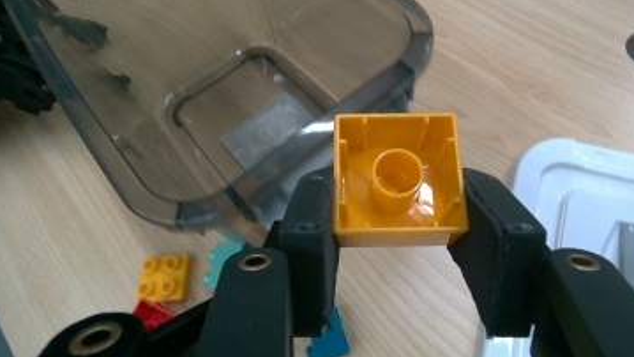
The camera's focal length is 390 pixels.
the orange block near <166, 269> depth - 25.9 centimetres
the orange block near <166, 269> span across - 3.3 centimetres
